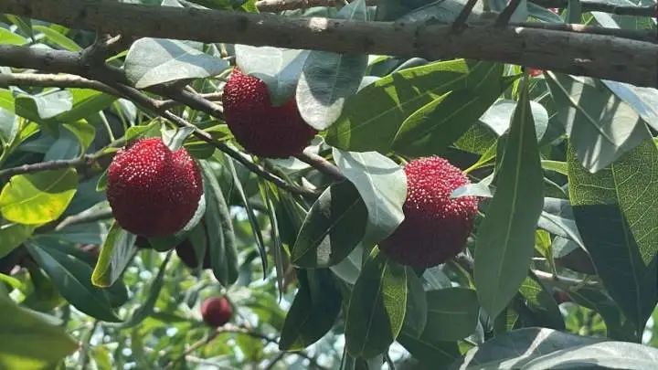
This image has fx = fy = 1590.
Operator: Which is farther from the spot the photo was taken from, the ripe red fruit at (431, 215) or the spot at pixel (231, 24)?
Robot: the ripe red fruit at (431, 215)
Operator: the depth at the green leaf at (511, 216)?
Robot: ~0.403 meters
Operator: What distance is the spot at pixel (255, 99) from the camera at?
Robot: ~0.428 meters
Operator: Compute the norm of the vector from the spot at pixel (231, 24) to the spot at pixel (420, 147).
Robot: ~0.082 meters
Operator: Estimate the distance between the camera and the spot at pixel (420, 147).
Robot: ~0.426 meters
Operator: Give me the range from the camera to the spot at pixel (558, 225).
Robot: ~0.461 meters
